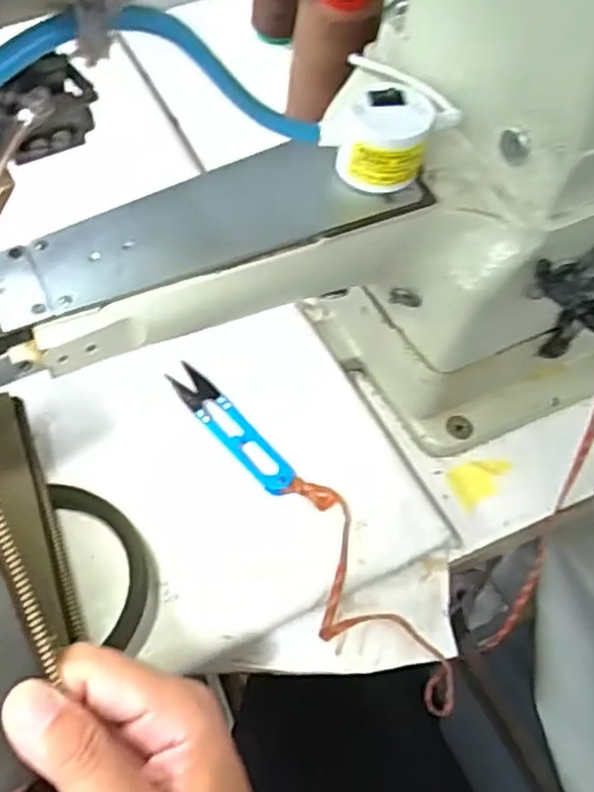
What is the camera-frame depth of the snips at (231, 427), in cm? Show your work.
Edge pixels: (180, 364), (292, 484)
Physical size across the line of sight ~ 9.4 cm
Size in pixels = sqrt((292 - 180)**2 + (484 - 364)**2) = 164 px
Focal length ~ 730 px
Depth = focal length * physical size / size in pixels = 730 * 9.4 / 164 = 41.8 cm
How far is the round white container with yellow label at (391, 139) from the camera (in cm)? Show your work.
Edge pixels: (400, 87), (368, 193)
Physical size across the line of sight ~ 4.8 cm
Size in pixels = sqrt((400 - 368)**2 + (193 - 87)**2) = 111 px
Depth = focal length * physical size / size in pixels = 730 * 4.8 / 111 = 31.6 cm
